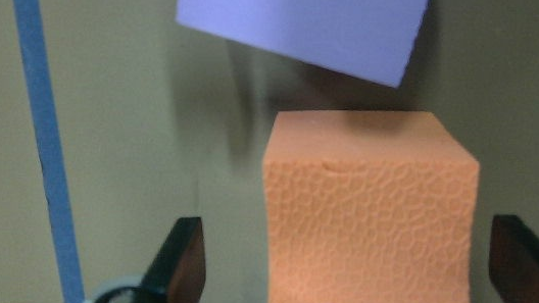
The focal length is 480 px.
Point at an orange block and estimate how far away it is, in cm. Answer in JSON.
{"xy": [371, 191], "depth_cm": 13.2}
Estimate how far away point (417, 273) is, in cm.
13.6
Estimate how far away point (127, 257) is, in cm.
20.6
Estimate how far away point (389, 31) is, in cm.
11.8
